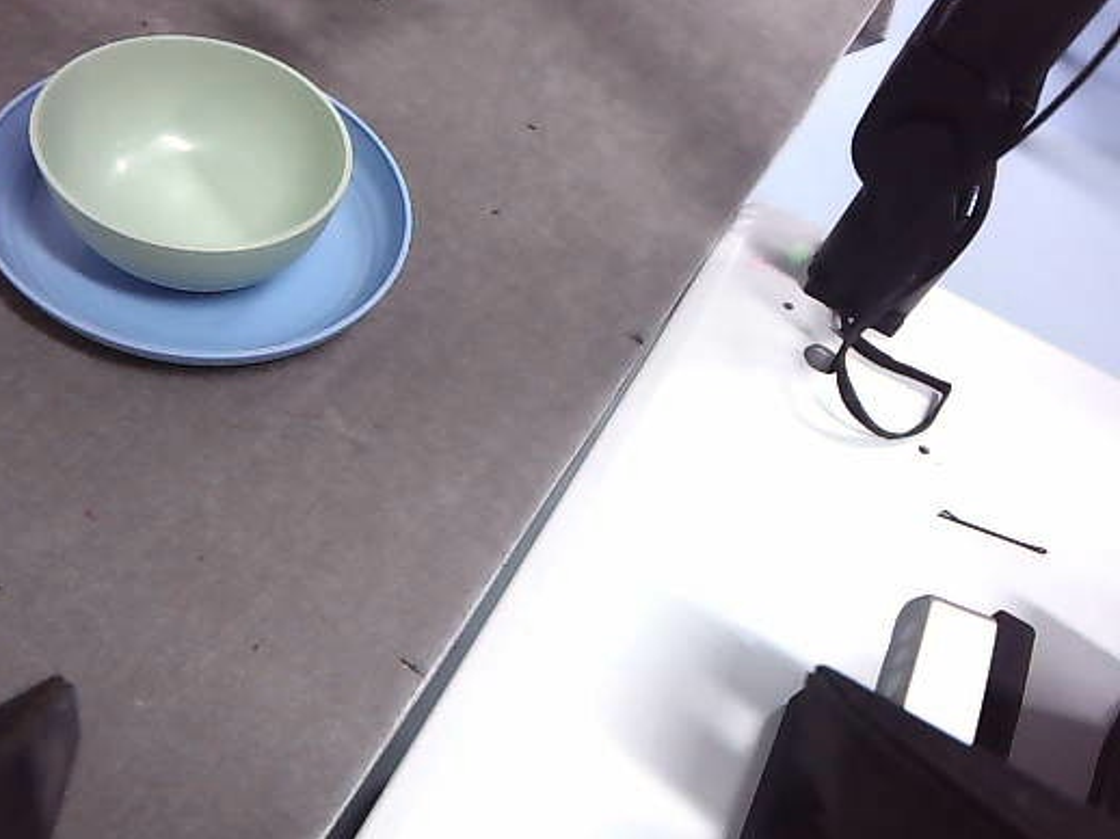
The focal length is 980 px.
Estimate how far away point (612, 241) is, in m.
0.545
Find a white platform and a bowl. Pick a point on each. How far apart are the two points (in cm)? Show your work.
White platform: at (738, 543), depth ≈ 45.0 cm
Bowl: at (191, 154), depth ≈ 48.7 cm
Difference across the image ≈ 32.1 cm
Depth difference = 48.7 - 45.0 = 3.7 cm
Distance = √(difference across the image² + depth difference²) = √(32.1² + 3.7²) = 32.3 cm
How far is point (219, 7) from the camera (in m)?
0.583
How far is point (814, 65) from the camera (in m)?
0.691
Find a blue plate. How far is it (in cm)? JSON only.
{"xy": [282, 316], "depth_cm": 45.8}
